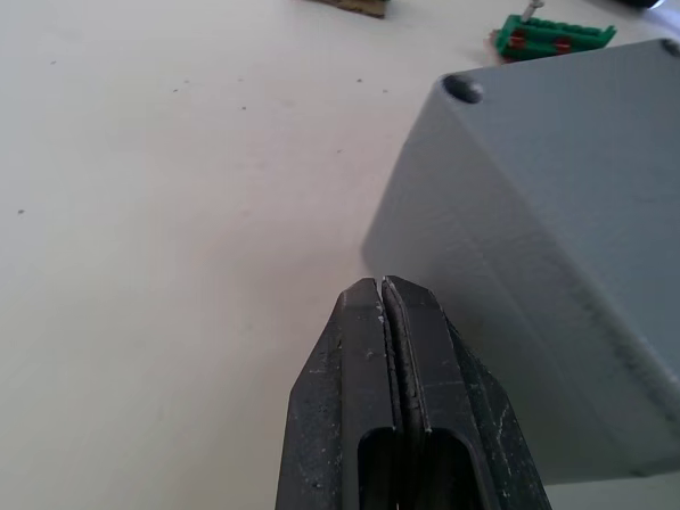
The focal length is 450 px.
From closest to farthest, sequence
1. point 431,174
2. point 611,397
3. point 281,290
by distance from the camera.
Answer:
point 611,397, point 431,174, point 281,290

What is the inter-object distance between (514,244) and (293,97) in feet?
0.348

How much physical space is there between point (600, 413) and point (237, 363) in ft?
0.235

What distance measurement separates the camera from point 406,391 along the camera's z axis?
62 mm

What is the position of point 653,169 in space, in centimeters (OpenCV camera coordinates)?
(5.5, -1.5, 7.8)

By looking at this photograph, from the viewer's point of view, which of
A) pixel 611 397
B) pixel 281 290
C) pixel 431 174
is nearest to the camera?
pixel 611 397

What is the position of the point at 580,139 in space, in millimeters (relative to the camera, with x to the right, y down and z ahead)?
(42, -20, 78)

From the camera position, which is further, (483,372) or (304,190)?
(304,190)

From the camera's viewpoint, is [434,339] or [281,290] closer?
[434,339]

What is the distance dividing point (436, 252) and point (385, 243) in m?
0.022

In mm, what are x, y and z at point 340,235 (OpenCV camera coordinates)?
(0, -6, 127)

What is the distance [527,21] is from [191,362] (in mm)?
184

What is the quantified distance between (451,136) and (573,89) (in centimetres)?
3.0

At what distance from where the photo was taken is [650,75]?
9.6cm

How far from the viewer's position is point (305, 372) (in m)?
0.066

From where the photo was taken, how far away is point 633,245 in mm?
66

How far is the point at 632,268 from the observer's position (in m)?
0.064

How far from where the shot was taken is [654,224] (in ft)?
0.230

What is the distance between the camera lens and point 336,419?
0.058m

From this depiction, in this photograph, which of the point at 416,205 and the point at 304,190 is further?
the point at 304,190

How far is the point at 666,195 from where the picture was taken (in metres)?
0.075

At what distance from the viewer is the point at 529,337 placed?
7.3 centimetres
